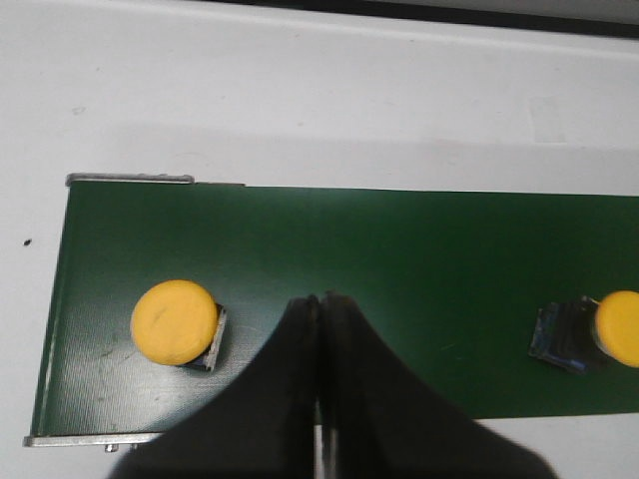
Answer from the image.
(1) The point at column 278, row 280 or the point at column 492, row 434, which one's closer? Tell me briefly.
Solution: the point at column 492, row 434
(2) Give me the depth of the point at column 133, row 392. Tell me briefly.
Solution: The camera is 0.278 meters from the point at column 133, row 392.
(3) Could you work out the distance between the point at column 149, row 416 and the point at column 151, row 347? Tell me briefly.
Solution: I get 0.068 meters.
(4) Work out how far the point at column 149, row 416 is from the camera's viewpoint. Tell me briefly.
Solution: The camera is 0.275 meters from the point at column 149, row 416.
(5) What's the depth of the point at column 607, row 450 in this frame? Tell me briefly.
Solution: Estimated at 0.367 meters.
